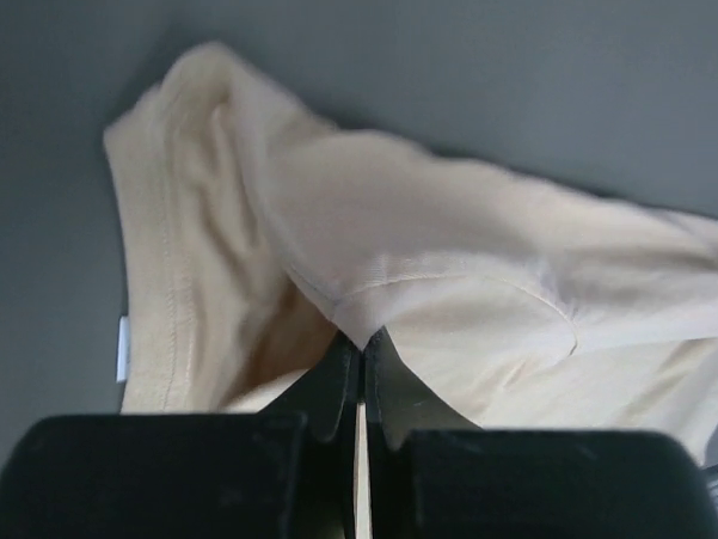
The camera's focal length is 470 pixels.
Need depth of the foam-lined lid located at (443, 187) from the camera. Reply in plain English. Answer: I'd need a view that shows the foam-lined lid, and this one doesn't.
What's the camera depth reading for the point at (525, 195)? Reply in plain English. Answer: 24.1 centimetres, roughly.
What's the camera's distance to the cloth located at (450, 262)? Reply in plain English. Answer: Approximately 21.9 centimetres.
